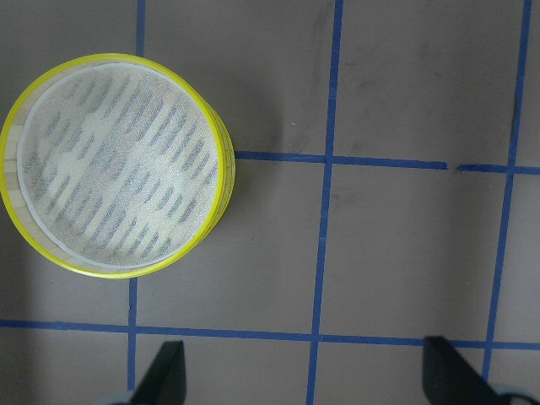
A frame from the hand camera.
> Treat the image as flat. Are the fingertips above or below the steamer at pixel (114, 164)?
In the image, the fingertips are below the steamer at pixel (114, 164).
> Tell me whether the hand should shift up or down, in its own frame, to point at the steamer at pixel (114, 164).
You'd move up.
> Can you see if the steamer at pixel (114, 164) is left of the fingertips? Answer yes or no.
Yes.
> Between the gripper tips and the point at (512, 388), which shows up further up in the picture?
The gripper tips are further up in the picture.
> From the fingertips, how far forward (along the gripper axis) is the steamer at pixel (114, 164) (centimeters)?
Close to 25.5 cm.
